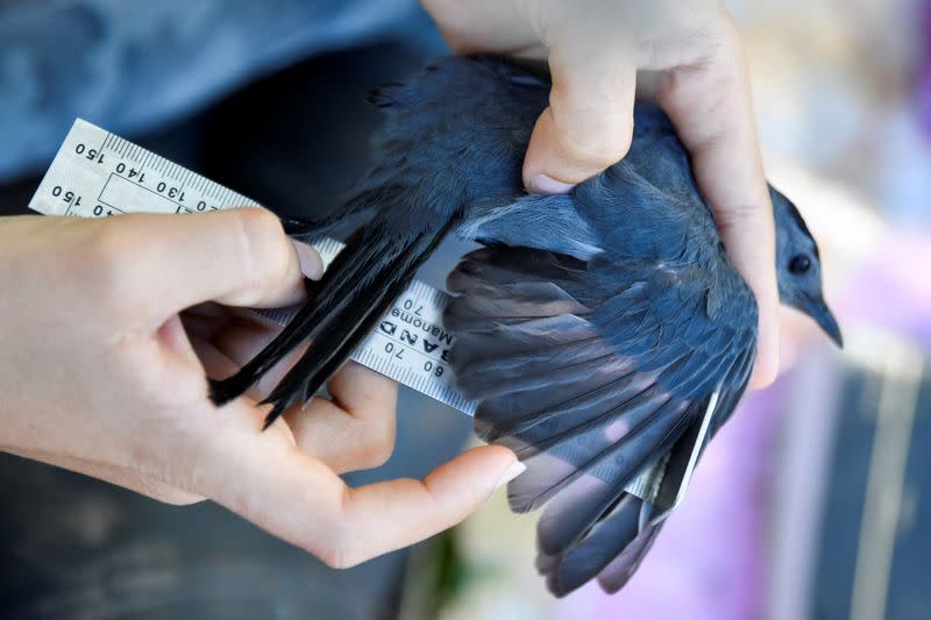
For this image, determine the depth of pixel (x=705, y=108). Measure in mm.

About 323 millimetres.

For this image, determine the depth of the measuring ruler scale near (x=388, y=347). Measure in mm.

About 295 millimetres.

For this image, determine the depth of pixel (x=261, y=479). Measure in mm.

About 254 millimetres.

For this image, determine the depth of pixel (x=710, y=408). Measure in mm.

About 303 millimetres.

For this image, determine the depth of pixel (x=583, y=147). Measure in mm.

About 270 millimetres.

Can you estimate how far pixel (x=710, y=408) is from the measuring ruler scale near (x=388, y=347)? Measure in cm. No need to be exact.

About 7 centimetres.

